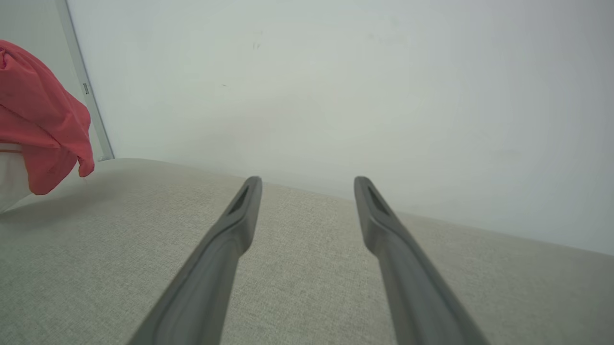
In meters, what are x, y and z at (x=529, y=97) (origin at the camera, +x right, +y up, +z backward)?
(0.394, 0.125, -0.393)

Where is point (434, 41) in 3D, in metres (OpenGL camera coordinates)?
(0.233, 0.231, -0.418)

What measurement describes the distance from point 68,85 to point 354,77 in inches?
37.49

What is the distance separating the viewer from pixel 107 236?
0.286 meters

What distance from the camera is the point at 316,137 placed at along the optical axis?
571 mm

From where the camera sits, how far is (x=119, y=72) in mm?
742

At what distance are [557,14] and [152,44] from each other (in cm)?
90.4

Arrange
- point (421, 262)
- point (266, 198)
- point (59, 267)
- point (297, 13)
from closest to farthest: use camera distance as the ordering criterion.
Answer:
point (421, 262) < point (59, 267) < point (266, 198) < point (297, 13)

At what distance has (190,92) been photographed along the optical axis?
66.6 cm

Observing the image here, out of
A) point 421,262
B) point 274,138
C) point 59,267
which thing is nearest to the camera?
point 421,262

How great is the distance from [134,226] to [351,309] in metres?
0.291

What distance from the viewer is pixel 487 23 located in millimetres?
380

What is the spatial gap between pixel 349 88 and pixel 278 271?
1.312 feet

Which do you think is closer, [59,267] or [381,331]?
[381,331]

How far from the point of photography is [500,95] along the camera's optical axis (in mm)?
409

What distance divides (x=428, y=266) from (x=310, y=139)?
525 millimetres

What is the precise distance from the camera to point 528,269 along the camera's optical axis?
0.255m

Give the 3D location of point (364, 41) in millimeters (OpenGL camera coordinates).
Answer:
(116, 252, -458)

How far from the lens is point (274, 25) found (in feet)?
1.681

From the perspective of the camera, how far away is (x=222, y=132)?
67.5cm

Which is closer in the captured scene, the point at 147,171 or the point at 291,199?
the point at 291,199

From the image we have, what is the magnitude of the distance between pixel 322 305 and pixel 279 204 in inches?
7.14
